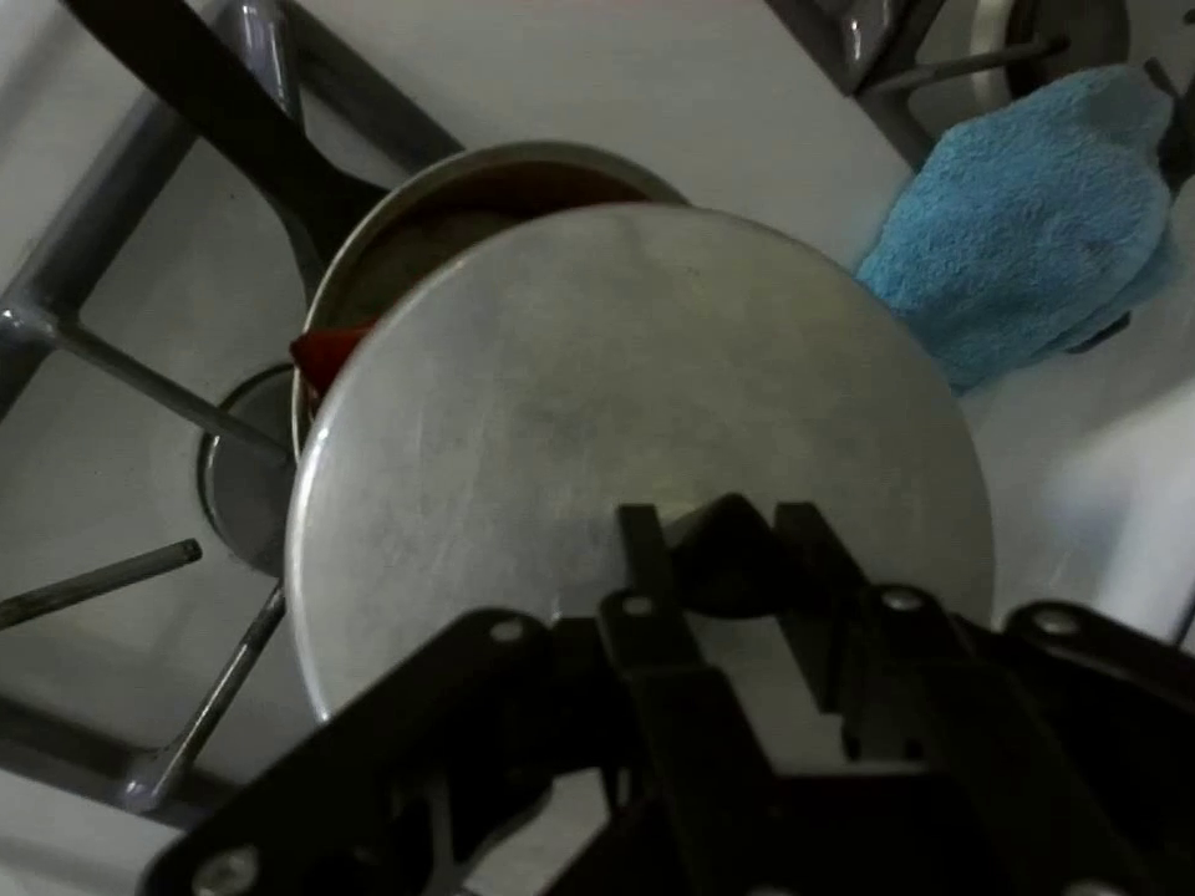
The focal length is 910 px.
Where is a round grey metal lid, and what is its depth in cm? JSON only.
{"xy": [637, 359], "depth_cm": 18.5}
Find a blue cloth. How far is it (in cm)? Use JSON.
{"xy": [1020, 253], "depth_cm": 42.5}
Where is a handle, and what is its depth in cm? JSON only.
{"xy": [135, 35], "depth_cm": 21.7}
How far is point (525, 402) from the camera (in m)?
0.181
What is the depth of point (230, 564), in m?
0.340
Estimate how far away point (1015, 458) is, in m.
0.520
